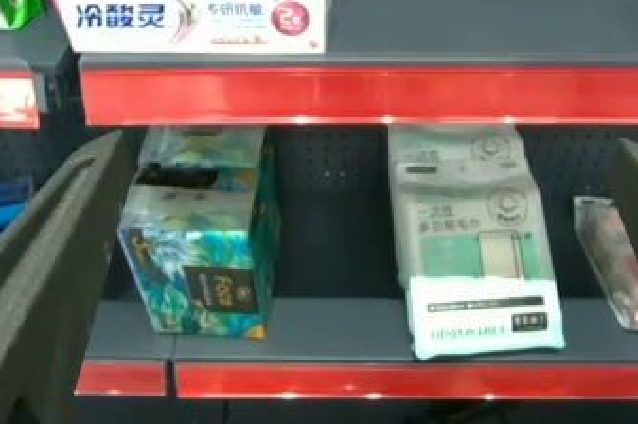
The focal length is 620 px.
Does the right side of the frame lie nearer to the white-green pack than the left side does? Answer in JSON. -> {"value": "yes"}
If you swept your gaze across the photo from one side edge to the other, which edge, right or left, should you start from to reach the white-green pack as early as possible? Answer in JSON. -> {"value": "right"}
